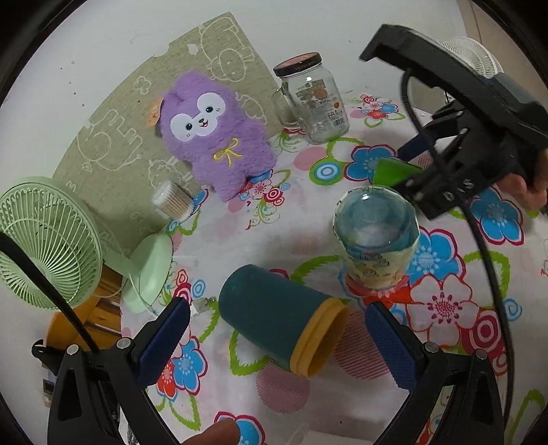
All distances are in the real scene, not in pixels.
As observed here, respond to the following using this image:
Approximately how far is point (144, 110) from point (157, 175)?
0.441 ft

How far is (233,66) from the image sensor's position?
0.282 meters

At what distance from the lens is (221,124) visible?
0.268 m

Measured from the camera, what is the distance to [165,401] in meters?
0.199

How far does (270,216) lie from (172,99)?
9.96 inches

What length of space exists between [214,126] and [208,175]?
0.079m

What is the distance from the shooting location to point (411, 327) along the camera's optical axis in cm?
14.0

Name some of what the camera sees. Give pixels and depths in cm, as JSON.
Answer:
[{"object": "green cup", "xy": [394, 171], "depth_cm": 17.0}, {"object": "beige patterned mat", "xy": [137, 113], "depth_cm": 26.2}]

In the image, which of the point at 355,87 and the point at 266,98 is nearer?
the point at 266,98

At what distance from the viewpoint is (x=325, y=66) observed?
0.338m

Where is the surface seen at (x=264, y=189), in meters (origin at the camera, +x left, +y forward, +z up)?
(0.017, 0.317, 0.075)

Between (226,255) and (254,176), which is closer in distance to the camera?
(226,255)

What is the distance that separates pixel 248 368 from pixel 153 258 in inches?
10.47

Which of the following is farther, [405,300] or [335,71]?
[335,71]

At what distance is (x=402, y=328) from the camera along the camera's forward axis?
0.077 metres

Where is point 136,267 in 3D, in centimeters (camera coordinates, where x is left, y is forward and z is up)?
(26.6, 33.6, -5.6)

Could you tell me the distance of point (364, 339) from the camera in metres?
0.155

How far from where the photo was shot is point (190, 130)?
265 millimetres
